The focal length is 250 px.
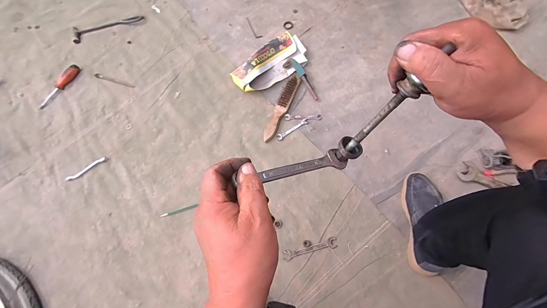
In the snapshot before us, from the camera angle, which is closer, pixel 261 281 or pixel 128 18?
pixel 261 281

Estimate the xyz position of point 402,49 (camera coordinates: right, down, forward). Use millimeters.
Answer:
(105, -85, 205)

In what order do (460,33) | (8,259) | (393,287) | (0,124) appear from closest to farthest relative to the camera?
1. (460,33)
2. (393,287)
3. (8,259)
4. (0,124)

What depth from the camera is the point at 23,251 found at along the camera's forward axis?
76.7 centimetres

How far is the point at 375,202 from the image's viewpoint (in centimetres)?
75.6

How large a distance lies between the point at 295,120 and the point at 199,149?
339 mm

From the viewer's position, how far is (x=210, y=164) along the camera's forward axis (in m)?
0.813

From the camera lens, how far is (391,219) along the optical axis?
28.44 inches

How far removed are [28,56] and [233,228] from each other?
1.295 metres

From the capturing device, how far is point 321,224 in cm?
73.0

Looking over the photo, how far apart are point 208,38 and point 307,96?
0.452 metres

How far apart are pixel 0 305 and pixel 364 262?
1.033m

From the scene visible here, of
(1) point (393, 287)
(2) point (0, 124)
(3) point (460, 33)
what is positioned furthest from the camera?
(2) point (0, 124)

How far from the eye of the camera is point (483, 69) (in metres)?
0.187

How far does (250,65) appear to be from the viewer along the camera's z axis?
0.863 m

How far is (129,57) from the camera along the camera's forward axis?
0.962 metres

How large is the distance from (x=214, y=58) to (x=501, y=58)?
0.902 m

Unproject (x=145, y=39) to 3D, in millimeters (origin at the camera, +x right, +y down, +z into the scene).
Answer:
(-502, -451, 986)

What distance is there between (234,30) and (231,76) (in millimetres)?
229

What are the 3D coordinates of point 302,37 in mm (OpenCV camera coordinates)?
(109, -442, 948)

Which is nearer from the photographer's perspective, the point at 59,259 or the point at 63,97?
the point at 59,259

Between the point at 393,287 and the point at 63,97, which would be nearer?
the point at 393,287

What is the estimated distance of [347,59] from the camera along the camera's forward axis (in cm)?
89.0
